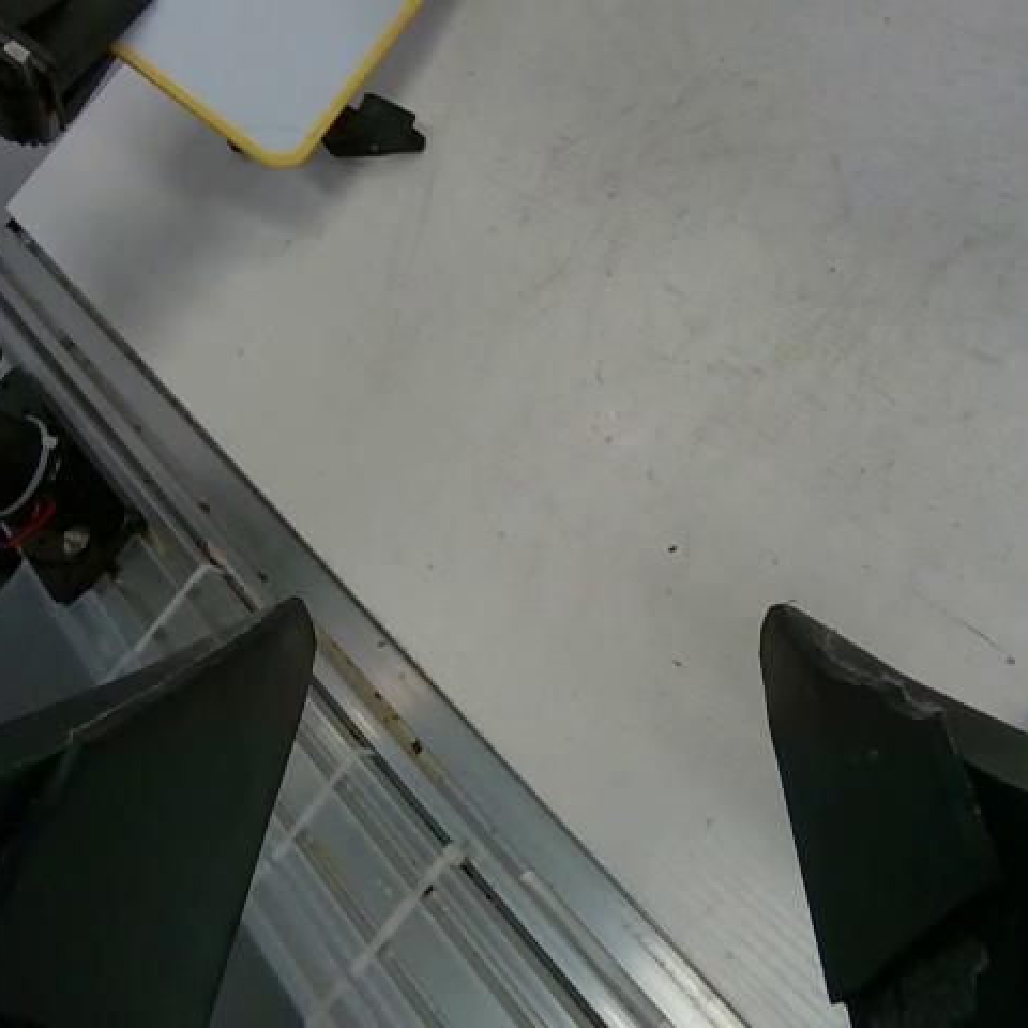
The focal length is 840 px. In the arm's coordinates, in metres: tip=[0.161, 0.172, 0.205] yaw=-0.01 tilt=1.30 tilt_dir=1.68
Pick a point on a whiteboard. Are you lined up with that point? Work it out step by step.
Whiteboard: pixel (266, 73)
Going straight down, the gripper lands at: (752, 751)
Error right in the picture ≈ -0.227 m
Error up in the picture ≈ 0.365 m
Picture right, in the arm's axes = (cos(yaw), sin(yaw)) = (cos(-0.01), sin(-0.01)) = (1.000, -0.010)
Picture up, in the arm's axes = (-sin(yaw), cos(yaw)) = (0.010, 1.000)
Move = error right × picture right + error up × picture up = -0.227 × (1.000, -0.010) + 0.365 × (0.010, 1.000) = (-0.223, 0.367) m
Goal = tip + move = (0.161, 0.172) + (-0.223, 0.367) = (-0.062, 0.539) m
Length of the move = √((-0.223)² + 0.367²) = 0.429 m
Lined up (within 0.02 m)? 0.429 ≥ 0.02, so no
